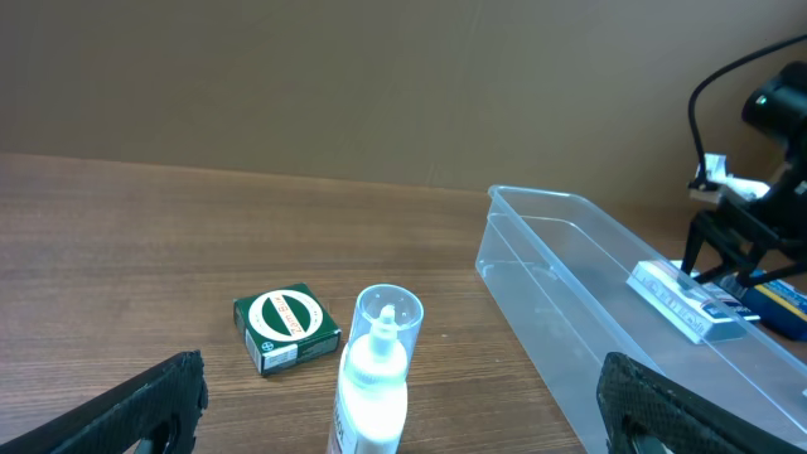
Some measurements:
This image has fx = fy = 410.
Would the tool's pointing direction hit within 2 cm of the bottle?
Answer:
no
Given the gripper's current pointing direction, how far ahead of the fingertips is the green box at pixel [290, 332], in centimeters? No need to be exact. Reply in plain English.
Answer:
Approximately 17 cm.
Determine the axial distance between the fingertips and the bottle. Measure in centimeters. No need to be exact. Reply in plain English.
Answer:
Approx. 7 cm.
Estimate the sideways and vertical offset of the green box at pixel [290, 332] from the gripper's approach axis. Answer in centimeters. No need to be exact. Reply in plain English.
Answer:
The alignment correction needed for the green box at pixel [290, 332] in the end effector's frame is 8 cm left and 13 cm down.
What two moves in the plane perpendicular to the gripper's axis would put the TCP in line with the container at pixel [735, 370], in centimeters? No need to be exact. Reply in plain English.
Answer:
In the gripper's frame, pointing the fingers straight at the container at pixel [735, 370] calls for a shift of 26 cm right and 16 cm down.
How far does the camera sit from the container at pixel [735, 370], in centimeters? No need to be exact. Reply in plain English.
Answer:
The camera is 31 cm from the container at pixel [735, 370].
